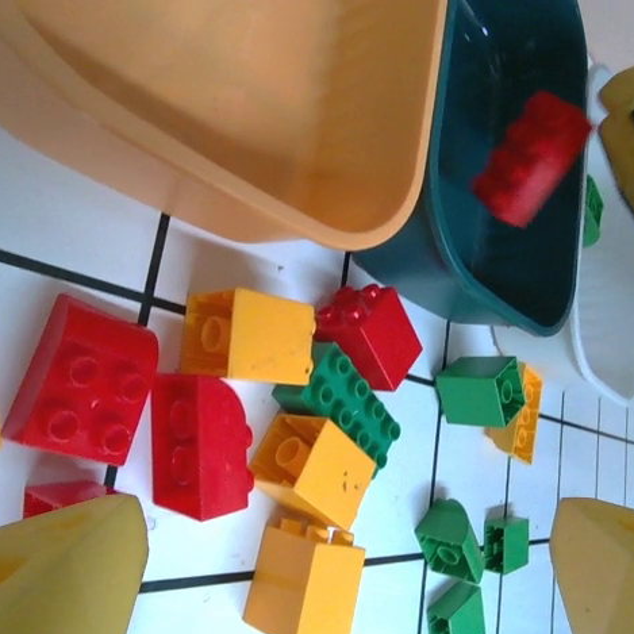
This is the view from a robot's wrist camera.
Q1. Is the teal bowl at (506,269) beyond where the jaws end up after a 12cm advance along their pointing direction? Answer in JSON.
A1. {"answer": true}

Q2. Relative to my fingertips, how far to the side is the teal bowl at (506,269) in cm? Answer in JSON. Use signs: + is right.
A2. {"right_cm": 10.7}

